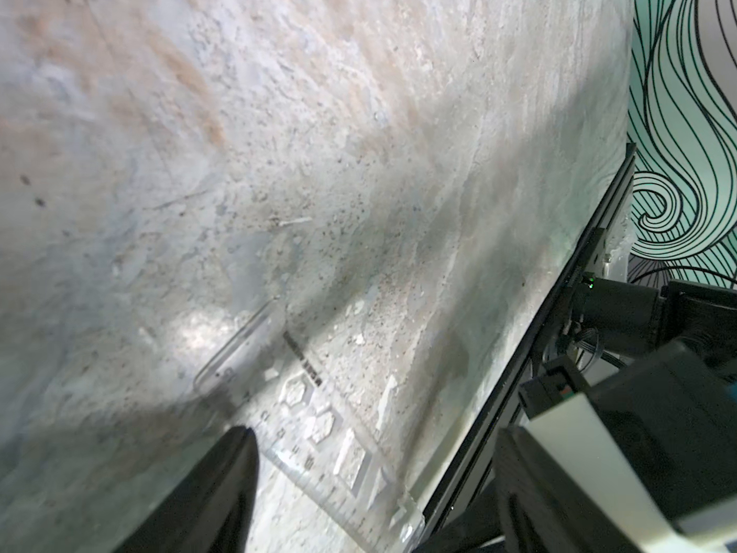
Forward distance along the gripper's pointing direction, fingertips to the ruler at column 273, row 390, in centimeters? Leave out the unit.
1.8
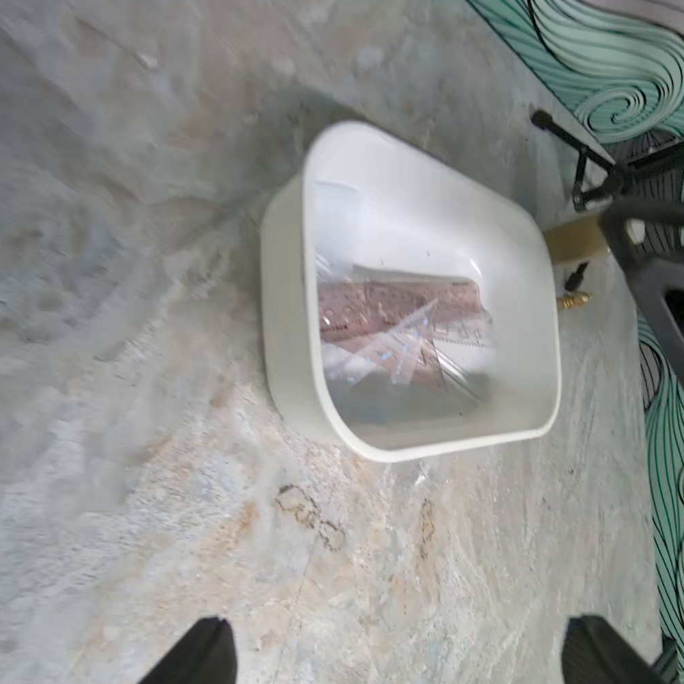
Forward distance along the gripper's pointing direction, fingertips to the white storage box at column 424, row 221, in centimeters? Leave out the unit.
28.3
